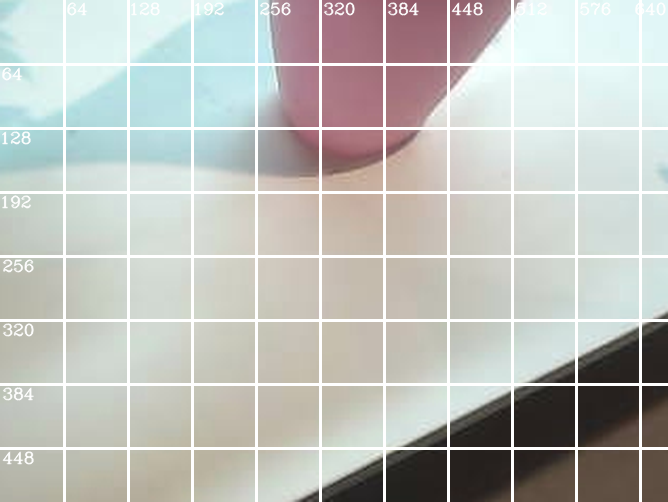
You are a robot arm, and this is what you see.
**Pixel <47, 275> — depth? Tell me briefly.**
17.7 inches, roughly.

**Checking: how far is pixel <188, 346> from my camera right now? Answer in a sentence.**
It's roughly 17.6 inches from the lens.

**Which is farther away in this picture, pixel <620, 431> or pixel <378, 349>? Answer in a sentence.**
Pixel <620, 431> is the farther one.

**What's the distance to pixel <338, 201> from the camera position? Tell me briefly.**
Close to 20.1 inches.

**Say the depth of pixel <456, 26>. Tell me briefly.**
Looks like 16.7 inches.

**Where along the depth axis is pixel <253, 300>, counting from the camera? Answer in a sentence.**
I'd say 18.4 inches.

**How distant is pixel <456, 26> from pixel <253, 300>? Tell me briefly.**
Close to 6.3 inches.

